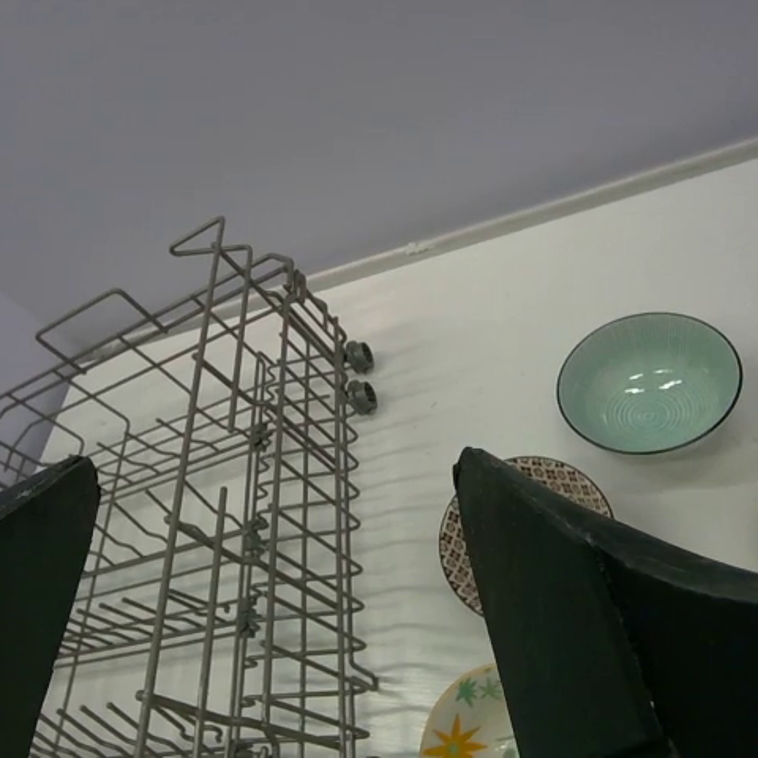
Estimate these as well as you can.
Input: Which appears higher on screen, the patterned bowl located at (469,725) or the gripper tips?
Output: the gripper tips
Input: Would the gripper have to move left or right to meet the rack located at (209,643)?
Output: left
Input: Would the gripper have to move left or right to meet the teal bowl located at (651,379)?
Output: right
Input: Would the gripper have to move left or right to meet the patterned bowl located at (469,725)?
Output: right
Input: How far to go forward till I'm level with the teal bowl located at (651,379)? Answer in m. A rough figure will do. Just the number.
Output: 0.20
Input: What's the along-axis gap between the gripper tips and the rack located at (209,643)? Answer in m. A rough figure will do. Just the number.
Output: 0.03
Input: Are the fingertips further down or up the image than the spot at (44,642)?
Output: up
